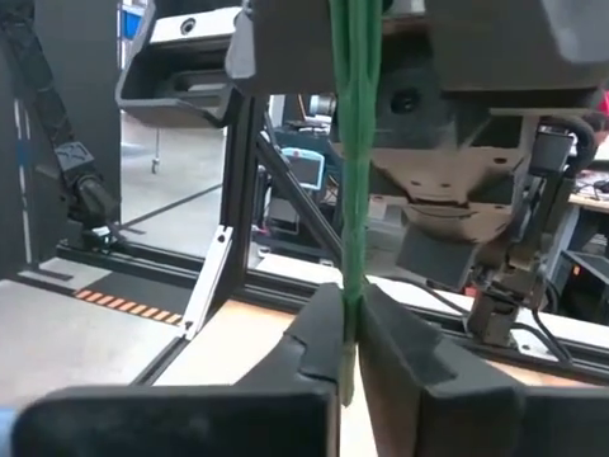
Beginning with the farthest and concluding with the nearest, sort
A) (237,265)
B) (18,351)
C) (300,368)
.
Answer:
1. (18,351)
2. (237,265)
3. (300,368)

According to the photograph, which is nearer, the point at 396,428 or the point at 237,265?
the point at 396,428

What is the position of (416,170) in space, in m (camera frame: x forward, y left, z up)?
(0.125, -0.034, 0.018)

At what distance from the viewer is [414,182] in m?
0.137

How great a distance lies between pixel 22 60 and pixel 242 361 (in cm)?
47.2

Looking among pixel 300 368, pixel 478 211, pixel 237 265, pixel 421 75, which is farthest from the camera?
pixel 237 265

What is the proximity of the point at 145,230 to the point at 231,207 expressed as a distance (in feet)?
8.478

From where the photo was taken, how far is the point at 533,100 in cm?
8.6

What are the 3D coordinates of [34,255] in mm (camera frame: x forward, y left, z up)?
(2280, 1494, -151)

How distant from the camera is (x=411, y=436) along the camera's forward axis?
0.063 m

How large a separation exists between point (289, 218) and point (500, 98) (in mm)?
2538

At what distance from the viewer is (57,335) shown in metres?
1.752

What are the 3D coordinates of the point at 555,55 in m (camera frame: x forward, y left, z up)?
(0.068, -0.042, 0.029)

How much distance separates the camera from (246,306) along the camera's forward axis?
1.867 ft

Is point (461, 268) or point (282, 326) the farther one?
point (282, 326)

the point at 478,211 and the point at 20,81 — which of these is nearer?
the point at 478,211

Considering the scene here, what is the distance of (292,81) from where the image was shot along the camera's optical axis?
0.091 meters

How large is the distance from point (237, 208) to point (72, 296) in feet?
6.205

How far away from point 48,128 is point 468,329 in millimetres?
625

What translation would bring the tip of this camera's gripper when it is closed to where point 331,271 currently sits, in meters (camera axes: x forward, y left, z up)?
(0.592, -0.034, -0.054)

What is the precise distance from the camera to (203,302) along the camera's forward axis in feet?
1.662

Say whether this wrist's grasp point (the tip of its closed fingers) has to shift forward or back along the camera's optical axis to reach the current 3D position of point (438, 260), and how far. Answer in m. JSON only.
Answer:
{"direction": "forward", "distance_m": 0.089}

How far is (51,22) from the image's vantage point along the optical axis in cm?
211.5

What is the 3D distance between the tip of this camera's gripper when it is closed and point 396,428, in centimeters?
4.2

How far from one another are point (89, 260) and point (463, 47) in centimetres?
65.4

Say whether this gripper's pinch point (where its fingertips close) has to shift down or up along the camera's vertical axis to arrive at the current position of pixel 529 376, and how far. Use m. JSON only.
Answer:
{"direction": "down", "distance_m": 0.164}

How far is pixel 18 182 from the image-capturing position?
209.8 cm
